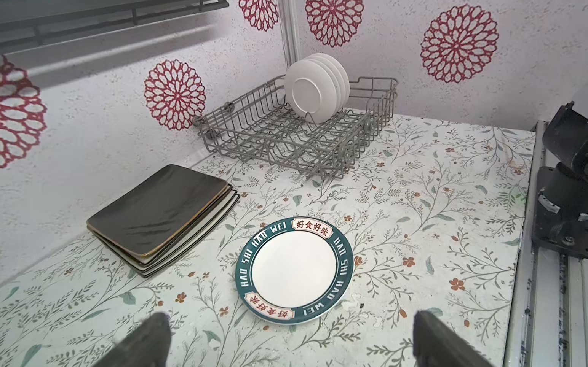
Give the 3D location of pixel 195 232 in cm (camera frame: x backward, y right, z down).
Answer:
(-46.5, -17.9, 8.2)

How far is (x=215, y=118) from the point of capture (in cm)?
78.6

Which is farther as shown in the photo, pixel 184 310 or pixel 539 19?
pixel 539 19

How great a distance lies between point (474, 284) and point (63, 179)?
30.51 inches

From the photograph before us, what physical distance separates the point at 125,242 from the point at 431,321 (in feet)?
1.574

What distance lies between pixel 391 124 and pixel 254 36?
0.510 m

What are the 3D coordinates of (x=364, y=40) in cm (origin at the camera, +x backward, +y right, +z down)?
(-78.2, 21.5, -41.5)

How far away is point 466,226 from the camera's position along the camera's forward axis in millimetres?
416

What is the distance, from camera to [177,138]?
2.361ft

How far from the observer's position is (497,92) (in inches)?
25.34

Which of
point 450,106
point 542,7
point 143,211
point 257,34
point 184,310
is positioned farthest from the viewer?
point 257,34

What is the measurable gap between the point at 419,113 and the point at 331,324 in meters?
0.684

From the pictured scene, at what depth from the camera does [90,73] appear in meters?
0.540

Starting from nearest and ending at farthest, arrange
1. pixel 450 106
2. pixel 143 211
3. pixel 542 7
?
pixel 143 211 < pixel 542 7 < pixel 450 106

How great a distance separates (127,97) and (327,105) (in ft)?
1.615

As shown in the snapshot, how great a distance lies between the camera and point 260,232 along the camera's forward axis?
0.457 metres

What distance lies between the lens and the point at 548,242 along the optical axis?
14.24 inches

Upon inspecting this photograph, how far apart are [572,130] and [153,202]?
2.236 ft

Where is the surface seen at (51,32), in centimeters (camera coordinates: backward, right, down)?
(-40.2, -38.4, -22.6)

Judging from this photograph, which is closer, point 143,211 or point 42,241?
point 143,211

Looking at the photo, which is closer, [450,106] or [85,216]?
[85,216]

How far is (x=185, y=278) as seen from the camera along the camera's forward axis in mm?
425

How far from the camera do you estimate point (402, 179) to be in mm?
531
